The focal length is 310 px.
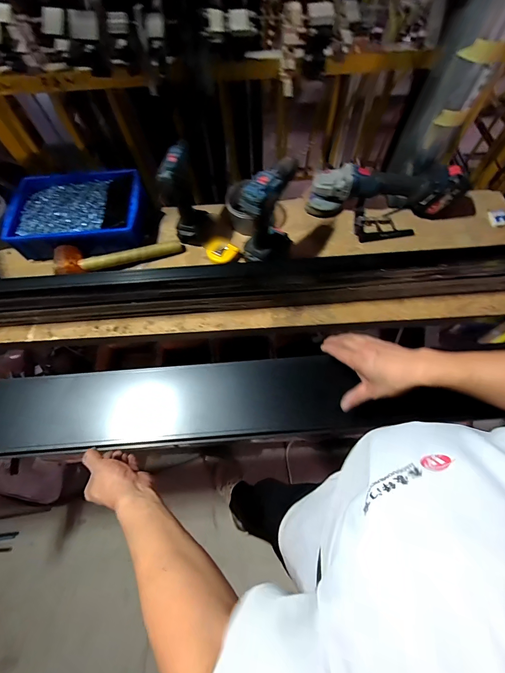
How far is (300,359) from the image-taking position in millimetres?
613

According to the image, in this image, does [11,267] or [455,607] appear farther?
[11,267]

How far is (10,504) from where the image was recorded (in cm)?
137.7

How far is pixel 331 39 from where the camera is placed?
0.61 meters

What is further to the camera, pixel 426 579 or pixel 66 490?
pixel 66 490

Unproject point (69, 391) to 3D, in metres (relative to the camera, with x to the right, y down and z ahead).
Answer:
(-0.352, 0.104, 0.618)

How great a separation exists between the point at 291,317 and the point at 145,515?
0.45 meters

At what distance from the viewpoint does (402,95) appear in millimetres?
2087

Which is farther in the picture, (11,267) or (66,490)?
(66,490)

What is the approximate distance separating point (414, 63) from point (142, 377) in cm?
91.8

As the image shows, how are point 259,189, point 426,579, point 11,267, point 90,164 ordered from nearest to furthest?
point 426,579
point 259,189
point 11,267
point 90,164

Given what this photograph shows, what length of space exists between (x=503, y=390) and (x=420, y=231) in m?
0.49

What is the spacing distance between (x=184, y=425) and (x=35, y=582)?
1.31 meters

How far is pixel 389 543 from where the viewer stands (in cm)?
21.0

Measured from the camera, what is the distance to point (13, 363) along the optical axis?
1.17 m

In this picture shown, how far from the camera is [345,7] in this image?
56.2cm

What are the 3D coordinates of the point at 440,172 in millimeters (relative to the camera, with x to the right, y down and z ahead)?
(433, -380, 689)

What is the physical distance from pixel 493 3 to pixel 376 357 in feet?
2.06

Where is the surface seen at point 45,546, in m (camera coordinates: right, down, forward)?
(-0.843, 0.854, 1.341)

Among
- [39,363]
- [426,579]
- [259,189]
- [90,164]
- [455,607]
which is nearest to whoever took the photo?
[455,607]

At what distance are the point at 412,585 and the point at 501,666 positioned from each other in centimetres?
4.9

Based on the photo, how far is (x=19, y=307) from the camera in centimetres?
64.2

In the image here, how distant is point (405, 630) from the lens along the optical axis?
0.16 metres
